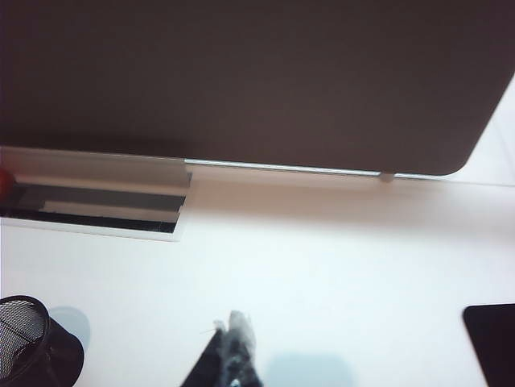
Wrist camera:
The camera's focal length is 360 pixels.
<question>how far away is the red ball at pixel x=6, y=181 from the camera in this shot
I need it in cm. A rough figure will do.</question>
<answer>61 centimeters</answer>
